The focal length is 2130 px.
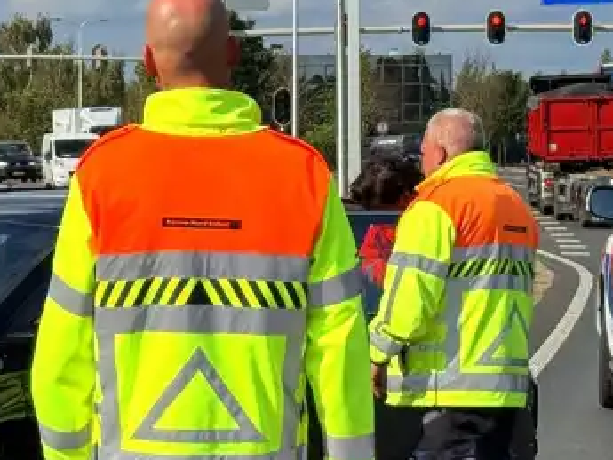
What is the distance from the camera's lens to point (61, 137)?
71.9 m

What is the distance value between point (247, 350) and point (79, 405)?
35 centimetres

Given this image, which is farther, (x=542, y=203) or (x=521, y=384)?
(x=542, y=203)

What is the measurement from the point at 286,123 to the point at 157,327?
50.6 meters

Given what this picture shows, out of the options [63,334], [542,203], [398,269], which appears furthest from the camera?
[542,203]

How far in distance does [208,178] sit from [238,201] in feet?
0.23

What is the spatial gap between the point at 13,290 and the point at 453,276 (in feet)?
4.98

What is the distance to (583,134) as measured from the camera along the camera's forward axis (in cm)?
4994

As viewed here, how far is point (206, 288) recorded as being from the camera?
3969 mm

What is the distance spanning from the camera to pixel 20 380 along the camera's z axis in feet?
23.1

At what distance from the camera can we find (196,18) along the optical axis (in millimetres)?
4029

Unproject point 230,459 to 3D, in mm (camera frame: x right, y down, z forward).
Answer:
(-142, 427, 3959)

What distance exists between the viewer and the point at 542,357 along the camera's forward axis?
16651 mm

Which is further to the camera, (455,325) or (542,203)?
(542,203)

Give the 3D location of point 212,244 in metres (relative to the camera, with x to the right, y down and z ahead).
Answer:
(-0.18, 0.03, 3.96)

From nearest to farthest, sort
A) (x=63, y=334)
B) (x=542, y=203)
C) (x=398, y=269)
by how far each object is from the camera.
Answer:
1. (x=63, y=334)
2. (x=398, y=269)
3. (x=542, y=203)

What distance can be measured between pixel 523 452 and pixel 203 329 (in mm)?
3333

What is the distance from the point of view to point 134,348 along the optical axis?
157 inches

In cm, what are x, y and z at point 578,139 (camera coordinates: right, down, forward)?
(633, -211, 5006)

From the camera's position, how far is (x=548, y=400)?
538 inches

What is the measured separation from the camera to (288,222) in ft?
13.1

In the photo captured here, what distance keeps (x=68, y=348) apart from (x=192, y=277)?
275 millimetres
